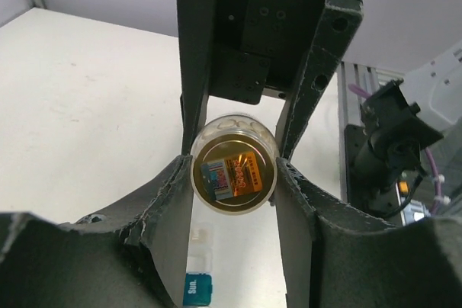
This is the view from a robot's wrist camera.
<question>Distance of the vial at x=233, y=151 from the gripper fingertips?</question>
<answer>16 mm.</answer>
